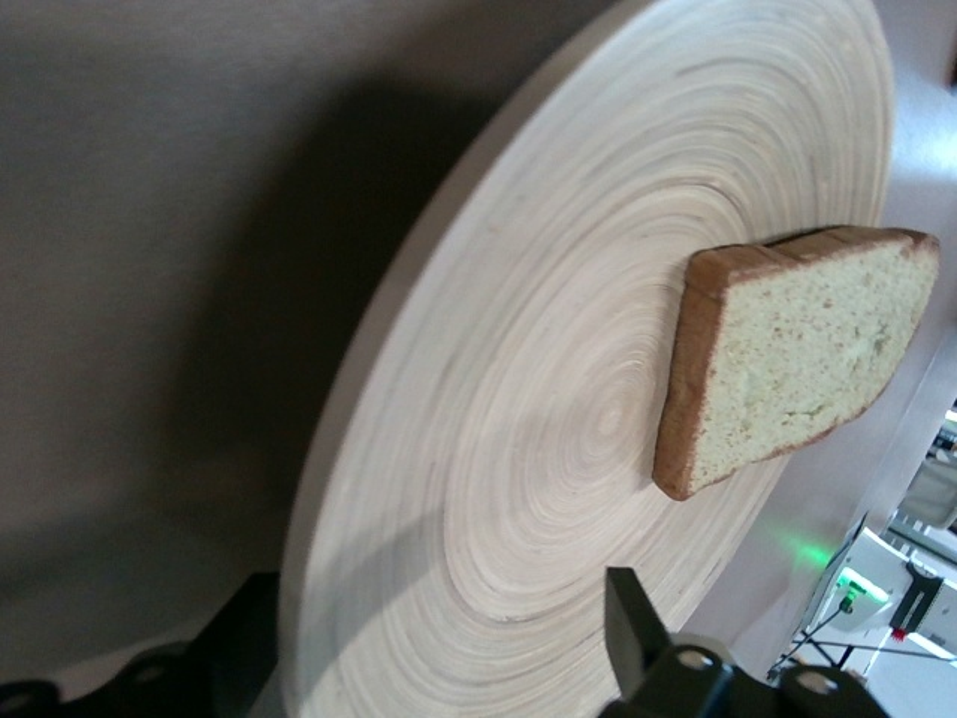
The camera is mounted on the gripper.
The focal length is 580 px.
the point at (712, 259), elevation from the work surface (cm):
2
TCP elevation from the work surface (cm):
3
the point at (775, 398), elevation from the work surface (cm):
4
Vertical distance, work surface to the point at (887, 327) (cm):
6
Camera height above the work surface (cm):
12
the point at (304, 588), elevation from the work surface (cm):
4
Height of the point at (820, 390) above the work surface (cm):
5
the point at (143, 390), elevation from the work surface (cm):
0
